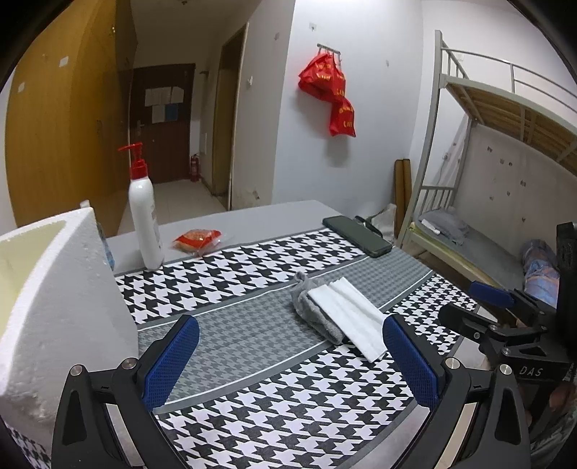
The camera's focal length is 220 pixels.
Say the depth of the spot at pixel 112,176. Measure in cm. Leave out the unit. 166.6
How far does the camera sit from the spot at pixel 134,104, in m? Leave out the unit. 2.201
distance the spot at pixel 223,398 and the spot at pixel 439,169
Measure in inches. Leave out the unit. 95.8
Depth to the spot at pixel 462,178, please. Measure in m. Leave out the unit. 1.575
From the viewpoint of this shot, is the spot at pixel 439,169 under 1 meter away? no
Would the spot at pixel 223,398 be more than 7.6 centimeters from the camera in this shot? yes
